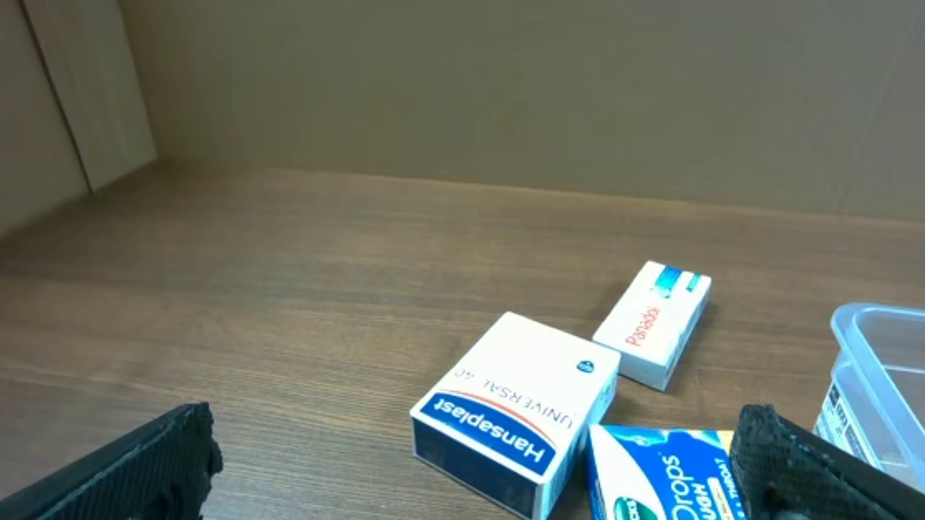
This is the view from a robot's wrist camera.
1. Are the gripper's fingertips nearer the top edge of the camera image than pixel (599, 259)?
No.
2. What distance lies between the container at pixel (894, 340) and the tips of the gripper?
About 27cm.
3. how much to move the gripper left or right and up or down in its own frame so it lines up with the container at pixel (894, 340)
21cm to the right, then 9cm down.
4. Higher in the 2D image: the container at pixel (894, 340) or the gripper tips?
The container at pixel (894, 340).
